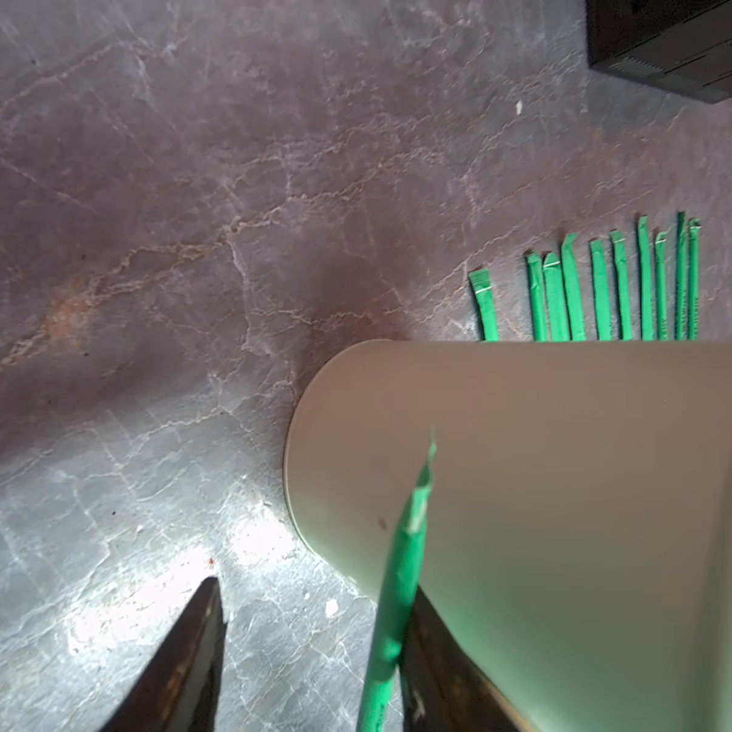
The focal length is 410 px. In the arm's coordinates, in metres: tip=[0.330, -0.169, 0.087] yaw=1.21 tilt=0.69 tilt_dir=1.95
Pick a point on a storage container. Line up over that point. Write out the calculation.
Storage container: at (612, 505)
Where the gripper would land: (205, 499)
Error right in the image ≈ 0.040 m
Error up in the image ≈ 0.026 m
Image right, in the arm's axes = (cos(yaw), sin(yaw)) = (cos(1.21), sin(1.21)) = (0.353, 0.936)
Image up, in the arm's axes = (-sin(yaw), cos(yaw)) = (-0.936, 0.353)
Move = error right × image right + error up × image up = 0.040 × (0.353, 0.936) + 0.026 × (-0.936, 0.353) = (-0.010, 0.047) m
Target = tip + move = (0.330, -0.169) + (-0.010, 0.047) = (0.320, -0.122) m
Length of the move = √((-0.010)² + 0.047²) = 0.048 m
Already lined up (within 0.02 m)? 0.048 ≥ 0.02, so no
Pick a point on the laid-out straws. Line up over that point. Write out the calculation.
Laid-out straws: at (599, 291)
Where the gripper would land: (205, 499)
Error right in the image ≈ 0.303 m
Error up in the image ≈ 0.096 m
Image right, in the arm's axes = (cos(yaw), sin(yaw)) = (cos(1.21), sin(1.21)) = (0.353, 0.936)
Image up, in the arm's axes = (-sin(yaw), cos(yaw)) = (-0.936, 0.353)
Move = error right × image right + error up × image up = 0.303 × (0.353, 0.936) + 0.096 × (-0.936, 0.353) = (0.017, 0.317) m
Target = tip + move = (0.330, -0.169) + (0.017, 0.317) = (0.347, 0.148) m
Length of the move = √(0.017² + 0.317²) = 0.317 m
Already lined up (within 0.02 m)? 0.317 ≥ 0.02, so no
